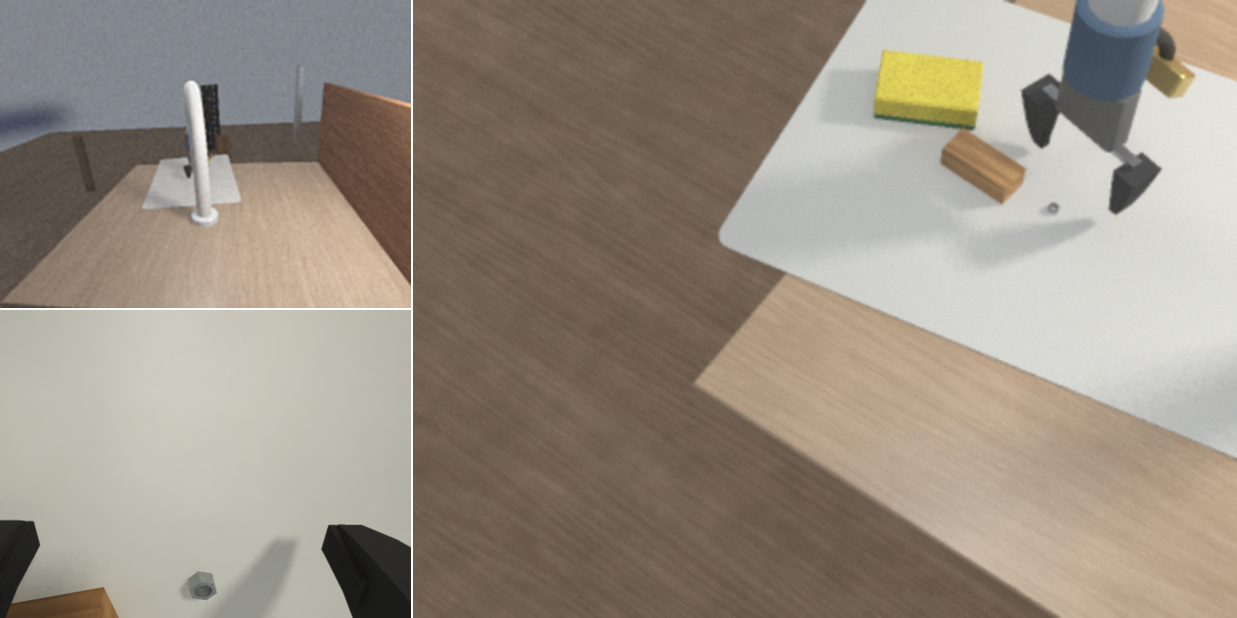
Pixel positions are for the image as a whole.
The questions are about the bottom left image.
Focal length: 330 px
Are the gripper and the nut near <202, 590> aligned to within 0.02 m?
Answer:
no
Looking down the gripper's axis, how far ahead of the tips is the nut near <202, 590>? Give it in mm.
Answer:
12
